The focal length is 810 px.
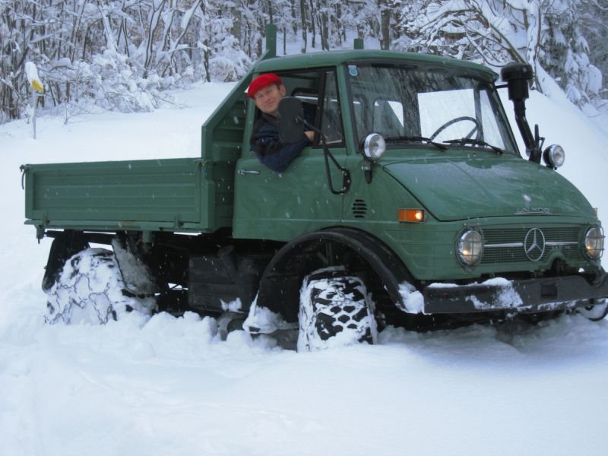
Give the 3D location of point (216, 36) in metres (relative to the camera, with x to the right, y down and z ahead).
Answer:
(-3.70, -8.17, 34.34)

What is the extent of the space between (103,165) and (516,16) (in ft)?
44.2

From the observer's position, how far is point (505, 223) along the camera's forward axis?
16.4 feet

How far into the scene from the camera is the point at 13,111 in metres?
22.6

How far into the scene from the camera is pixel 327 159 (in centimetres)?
549

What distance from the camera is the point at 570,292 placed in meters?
5.18

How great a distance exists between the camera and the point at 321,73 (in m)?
5.81

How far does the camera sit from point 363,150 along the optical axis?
17.0 ft

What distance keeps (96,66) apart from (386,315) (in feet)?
56.9

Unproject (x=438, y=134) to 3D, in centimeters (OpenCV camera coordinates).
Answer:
(98, -68, 584)

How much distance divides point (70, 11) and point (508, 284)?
2132 centimetres

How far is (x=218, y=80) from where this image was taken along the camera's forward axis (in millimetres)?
33656

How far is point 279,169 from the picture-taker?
19.4 ft

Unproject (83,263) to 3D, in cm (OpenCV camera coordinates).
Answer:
(-208, 33, 759)

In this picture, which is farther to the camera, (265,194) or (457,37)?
(457,37)

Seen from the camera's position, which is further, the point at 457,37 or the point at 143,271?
the point at 457,37

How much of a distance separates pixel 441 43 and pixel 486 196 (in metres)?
15.9

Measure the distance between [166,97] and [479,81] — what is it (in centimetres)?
1722

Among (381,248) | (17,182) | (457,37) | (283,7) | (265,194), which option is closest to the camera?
(381,248)

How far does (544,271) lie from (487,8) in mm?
13570

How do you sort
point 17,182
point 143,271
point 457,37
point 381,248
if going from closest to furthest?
point 381,248
point 143,271
point 17,182
point 457,37

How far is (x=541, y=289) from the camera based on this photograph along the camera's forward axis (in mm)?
5031

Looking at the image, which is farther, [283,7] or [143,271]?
[283,7]
